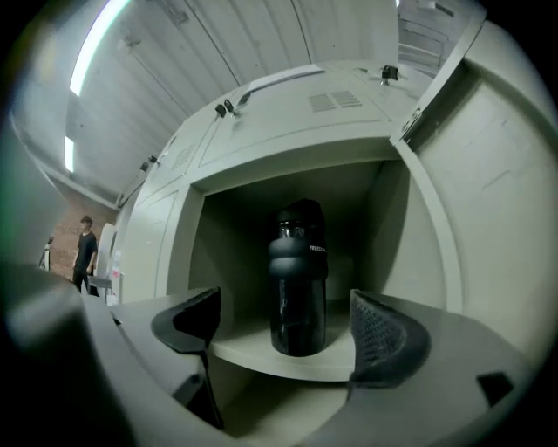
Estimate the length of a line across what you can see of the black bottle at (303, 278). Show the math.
Actual size ≈ 7.6 cm
Opposite edges: (269, 278), (326, 278)
Size in pixels = 326 - 269 = 57 px
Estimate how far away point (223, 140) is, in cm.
18.2
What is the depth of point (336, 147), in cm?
11.6
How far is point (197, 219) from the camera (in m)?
0.161
